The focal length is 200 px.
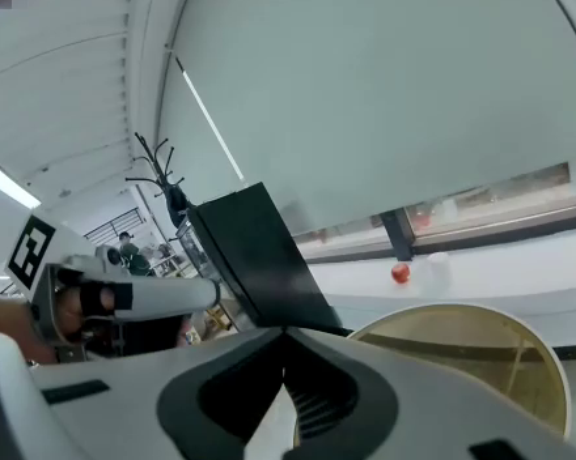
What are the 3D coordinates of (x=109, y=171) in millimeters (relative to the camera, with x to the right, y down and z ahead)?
(-3174, -1051, 2757)

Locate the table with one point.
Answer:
[487, 332]

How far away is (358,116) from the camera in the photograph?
680 mm

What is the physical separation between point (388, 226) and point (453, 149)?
435 millimetres

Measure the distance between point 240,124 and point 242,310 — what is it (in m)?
1.063

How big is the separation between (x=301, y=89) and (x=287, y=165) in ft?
1.290

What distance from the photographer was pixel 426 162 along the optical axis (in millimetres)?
595

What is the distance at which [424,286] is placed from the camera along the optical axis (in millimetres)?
653

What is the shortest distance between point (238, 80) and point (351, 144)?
0.766 meters

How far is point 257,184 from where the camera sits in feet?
3.038

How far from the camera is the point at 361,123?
0.685 m

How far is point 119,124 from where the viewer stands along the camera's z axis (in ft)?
6.738

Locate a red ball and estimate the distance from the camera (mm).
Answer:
(399,272), 747 mm

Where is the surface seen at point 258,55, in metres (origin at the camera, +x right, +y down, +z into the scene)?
(-0.148, -0.872, 0.798)

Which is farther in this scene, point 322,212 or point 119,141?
point 119,141

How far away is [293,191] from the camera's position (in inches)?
43.97

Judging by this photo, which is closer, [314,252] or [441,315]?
[441,315]

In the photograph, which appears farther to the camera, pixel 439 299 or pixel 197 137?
pixel 197 137

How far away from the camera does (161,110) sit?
1.848m
